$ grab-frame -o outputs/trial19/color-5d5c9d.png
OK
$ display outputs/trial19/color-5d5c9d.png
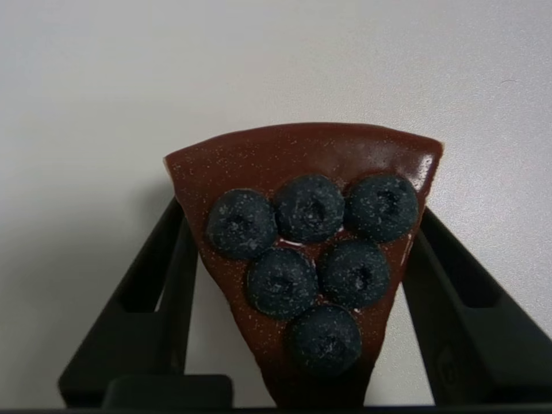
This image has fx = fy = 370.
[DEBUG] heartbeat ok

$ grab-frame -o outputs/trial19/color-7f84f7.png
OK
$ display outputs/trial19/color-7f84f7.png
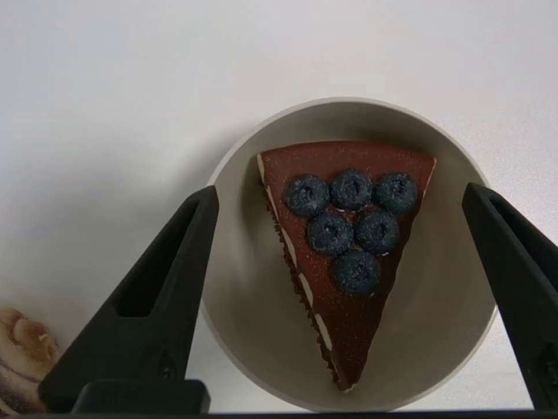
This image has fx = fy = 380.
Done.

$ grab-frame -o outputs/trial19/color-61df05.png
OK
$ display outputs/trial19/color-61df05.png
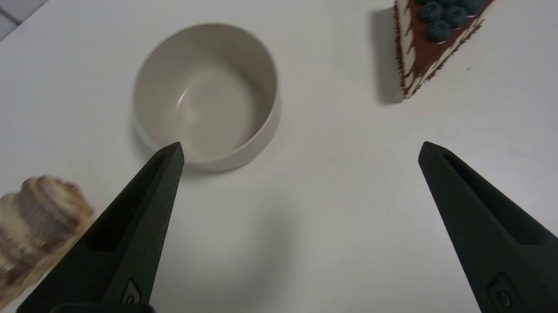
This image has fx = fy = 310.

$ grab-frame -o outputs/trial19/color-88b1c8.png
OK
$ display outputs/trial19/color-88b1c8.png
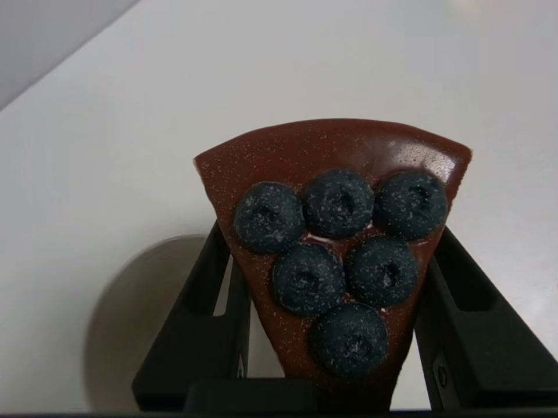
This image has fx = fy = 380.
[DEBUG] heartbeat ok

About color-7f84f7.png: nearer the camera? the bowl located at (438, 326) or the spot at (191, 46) That would be the bowl located at (438, 326).
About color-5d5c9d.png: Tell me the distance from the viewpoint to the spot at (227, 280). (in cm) It's roughly 8.8 centimeters from the lens.
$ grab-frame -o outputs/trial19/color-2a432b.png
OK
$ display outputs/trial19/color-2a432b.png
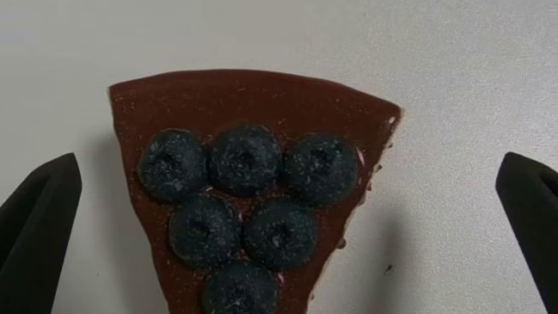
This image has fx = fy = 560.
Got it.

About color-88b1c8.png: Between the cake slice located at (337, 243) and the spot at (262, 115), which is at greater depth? It would be the spot at (262, 115).
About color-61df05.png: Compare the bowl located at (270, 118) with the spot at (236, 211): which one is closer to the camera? That's the bowl located at (270, 118).
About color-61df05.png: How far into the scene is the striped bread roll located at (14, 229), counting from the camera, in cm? Depth: 25.4 centimeters.
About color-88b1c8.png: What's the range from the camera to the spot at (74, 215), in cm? About 30.0 centimeters.
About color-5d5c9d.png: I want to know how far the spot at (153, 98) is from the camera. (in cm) Approximately 15.8 centimeters.
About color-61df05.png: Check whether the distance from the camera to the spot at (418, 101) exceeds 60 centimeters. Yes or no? no
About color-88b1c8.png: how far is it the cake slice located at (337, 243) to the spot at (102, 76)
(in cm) roughly 33.2 centimeters
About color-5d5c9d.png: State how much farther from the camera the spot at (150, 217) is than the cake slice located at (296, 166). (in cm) Depth difference is 6.7 centimeters.
